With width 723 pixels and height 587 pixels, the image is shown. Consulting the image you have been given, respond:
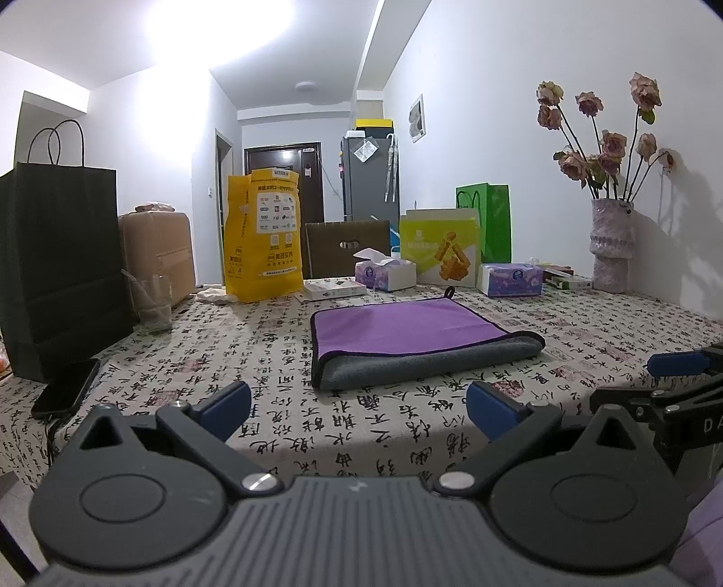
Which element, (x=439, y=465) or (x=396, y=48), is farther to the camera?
(x=396, y=48)

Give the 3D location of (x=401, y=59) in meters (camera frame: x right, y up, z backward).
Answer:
(0.391, 2.294, -2.588)

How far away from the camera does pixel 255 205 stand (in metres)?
0.70

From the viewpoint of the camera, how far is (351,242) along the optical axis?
1.53 m

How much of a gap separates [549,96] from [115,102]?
11.882 ft

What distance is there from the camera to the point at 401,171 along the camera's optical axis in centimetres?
317.0

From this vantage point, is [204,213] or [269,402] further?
[204,213]

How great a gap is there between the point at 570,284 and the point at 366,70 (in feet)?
10.98

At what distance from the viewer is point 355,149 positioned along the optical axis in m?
3.17

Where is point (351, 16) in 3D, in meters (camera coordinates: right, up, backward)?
(-0.071, 2.417, -2.099)

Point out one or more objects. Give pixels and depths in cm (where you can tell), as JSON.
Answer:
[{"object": "phone", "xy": [66, 389]}, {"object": "yellow bag", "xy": [265, 242], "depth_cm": 72.6}, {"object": "black paper bag", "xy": [59, 267]}, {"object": "purple towel", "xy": [407, 325], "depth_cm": 52.8}, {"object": "green box", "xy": [441, 246], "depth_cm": 81.5}, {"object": "patterned tablecloth", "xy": [280, 361], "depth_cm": 42.1}]

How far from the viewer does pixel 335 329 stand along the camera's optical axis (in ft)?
1.72

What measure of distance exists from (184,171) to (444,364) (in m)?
3.00

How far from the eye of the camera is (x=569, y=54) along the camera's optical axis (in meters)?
0.72

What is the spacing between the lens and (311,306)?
2.272ft

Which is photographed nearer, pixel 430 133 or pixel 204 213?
pixel 430 133

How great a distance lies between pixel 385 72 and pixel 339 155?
5.880ft

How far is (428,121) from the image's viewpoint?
2180 mm
